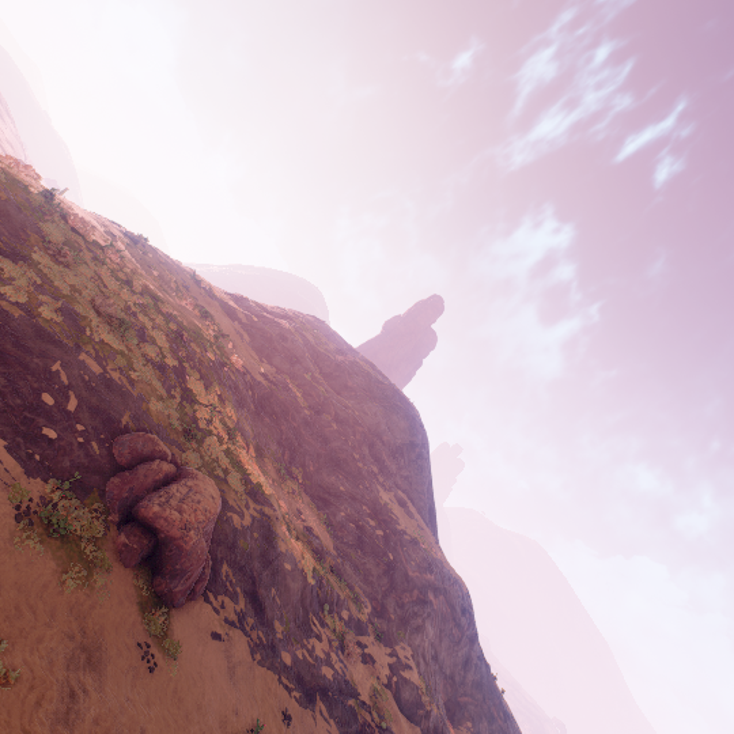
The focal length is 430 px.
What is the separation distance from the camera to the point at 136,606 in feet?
40.1

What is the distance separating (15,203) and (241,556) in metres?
17.5

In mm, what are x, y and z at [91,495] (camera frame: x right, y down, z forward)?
(-8412, 3896, 12950)

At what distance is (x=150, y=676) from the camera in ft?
36.4

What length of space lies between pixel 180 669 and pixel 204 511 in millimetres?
4322

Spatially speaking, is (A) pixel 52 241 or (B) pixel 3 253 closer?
(B) pixel 3 253

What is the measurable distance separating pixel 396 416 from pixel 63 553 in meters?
43.1

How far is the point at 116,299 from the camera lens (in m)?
19.7

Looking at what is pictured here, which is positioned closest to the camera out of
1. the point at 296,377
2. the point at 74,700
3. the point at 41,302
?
the point at 74,700

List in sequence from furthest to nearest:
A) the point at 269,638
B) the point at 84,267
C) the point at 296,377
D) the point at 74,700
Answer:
the point at 296,377 → the point at 84,267 → the point at 269,638 → the point at 74,700

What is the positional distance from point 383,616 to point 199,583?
16.8m

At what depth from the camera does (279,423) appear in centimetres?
3284

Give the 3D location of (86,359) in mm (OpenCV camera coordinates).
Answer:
(-10184, -278, 15123)

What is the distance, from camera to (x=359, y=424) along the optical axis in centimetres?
4394

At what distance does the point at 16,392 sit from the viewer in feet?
40.1

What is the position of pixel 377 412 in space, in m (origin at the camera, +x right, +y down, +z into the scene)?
(0.95, 4.99, 48.95)

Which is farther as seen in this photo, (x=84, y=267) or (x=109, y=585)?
(x=84, y=267)

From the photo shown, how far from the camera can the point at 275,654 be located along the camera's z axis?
17132mm

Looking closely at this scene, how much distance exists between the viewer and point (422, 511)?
47.2m

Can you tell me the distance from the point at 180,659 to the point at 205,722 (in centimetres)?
167

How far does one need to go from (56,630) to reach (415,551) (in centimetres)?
2882

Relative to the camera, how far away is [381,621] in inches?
1074

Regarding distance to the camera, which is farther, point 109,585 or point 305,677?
point 305,677
